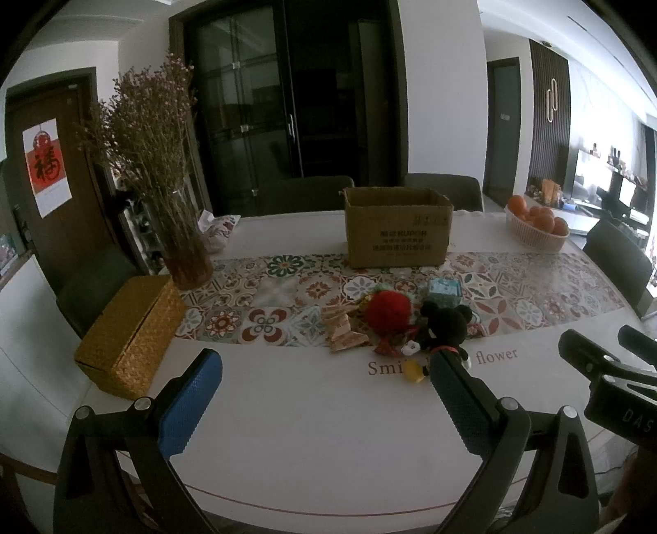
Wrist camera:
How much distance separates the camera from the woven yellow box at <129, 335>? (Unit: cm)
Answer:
Approx. 33 centimetres.
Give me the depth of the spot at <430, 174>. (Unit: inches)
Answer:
Approx. 35 inches.
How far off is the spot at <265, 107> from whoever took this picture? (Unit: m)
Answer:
Approx. 1.41 metres.
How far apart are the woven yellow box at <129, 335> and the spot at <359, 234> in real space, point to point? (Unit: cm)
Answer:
Approx. 49 centimetres.
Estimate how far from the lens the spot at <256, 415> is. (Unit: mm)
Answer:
Approx. 318 millimetres.
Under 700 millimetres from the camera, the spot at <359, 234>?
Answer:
Yes.
